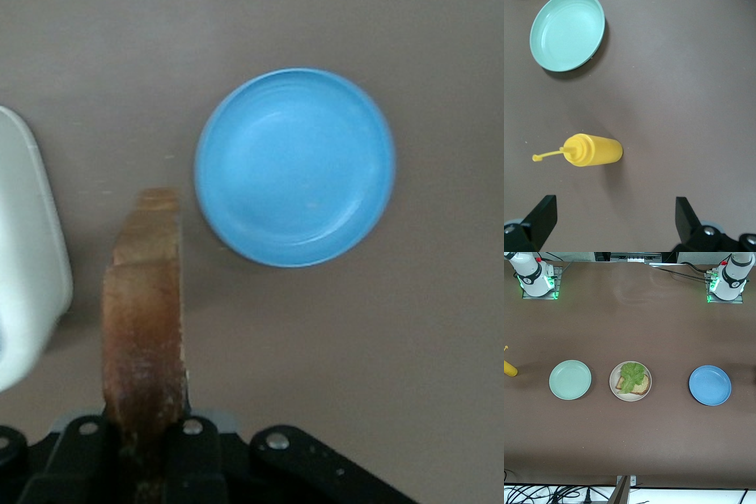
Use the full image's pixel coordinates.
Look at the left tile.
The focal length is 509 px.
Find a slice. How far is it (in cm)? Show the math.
Location: (146, 327)
Edges: (103, 347), (180, 345)
Apparent size = sqrt((180 - 103)^2 + (347 - 345)^2) = 77 px
Actual size ≈ 1.8 cm
Distance = focal length * actual size / apparent size = 509 * 1.8 / 77 = 11.9 cm
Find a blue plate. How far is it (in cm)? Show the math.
Location: (295, 165)
Edges: (194, 168), (394, 168)
Apparent size = 394 - 194 = 200 px
Actual size ≈ 20.5 cm
Distance = focal length * actual size / apparent size = 509 * 20.5 / 200 = 52.2 cm
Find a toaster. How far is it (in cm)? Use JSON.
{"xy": [23, 203], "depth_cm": 41.2}
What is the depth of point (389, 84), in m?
0.526
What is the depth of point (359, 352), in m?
0.565
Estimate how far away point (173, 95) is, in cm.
51.1
